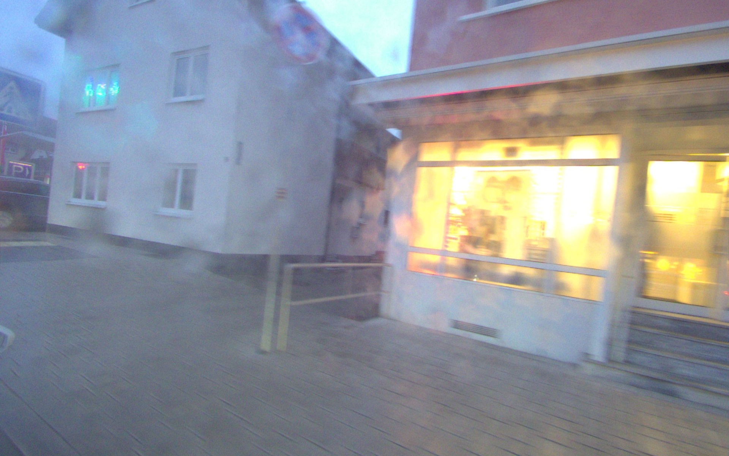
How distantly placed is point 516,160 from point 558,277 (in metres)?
1.65

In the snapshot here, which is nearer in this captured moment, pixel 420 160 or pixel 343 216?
pixel 420 160

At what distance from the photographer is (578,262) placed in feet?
15.8

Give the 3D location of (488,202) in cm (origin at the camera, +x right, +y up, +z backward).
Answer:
(180, 51, -554)

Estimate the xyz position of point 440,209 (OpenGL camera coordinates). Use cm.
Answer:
(118, 44, -595)

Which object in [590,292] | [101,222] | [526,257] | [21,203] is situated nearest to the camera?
[590,292]

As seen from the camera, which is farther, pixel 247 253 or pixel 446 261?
pixel 247 253

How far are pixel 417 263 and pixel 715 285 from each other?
14.4 ft

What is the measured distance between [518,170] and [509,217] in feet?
2.08

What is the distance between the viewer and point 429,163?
602cm

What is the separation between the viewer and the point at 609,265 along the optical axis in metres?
4.42

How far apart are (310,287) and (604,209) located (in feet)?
21.0

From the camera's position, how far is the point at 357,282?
11068 mm

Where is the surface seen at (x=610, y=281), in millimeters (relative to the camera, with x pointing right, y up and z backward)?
(2868, -492, -4393)

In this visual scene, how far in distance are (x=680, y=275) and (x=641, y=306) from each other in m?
1.97

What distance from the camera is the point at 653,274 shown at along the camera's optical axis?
664 centimetres

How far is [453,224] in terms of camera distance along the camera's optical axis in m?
6.04

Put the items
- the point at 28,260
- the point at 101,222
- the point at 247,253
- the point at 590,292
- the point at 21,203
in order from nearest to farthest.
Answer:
the point at 590,292 < the point at 28,260 < the point at 247,253 < the point at 101,222 < the point at 21,203

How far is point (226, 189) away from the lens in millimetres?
8522

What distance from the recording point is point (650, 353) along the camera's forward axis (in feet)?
14.3

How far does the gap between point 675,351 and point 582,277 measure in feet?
4.16

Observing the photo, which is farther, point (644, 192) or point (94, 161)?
point (94, 161)

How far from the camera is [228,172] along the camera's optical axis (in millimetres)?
8507
